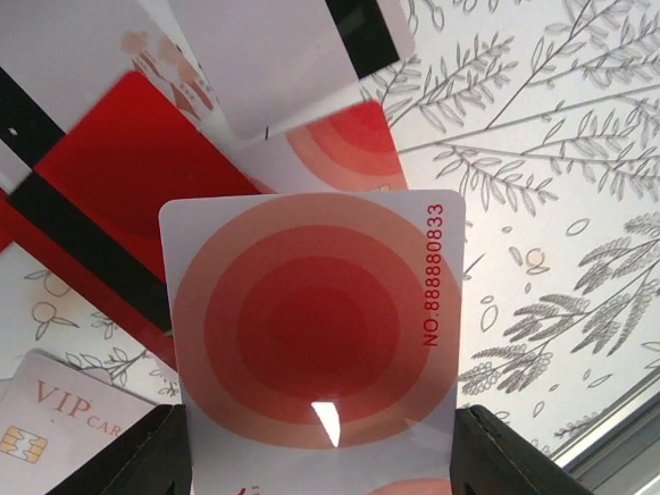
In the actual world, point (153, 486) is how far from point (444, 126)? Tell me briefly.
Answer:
Somewhere around 114mm.
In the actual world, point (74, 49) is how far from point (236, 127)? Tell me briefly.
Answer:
Somewhere around 43mm.
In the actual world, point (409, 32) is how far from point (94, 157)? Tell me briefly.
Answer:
Somewhere around 88mm.
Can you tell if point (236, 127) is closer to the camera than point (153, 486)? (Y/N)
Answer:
N.
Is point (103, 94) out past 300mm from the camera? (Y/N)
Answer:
N.
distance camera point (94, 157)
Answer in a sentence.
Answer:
I'd say 123mm.
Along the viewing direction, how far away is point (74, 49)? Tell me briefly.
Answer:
117mm, roughly.
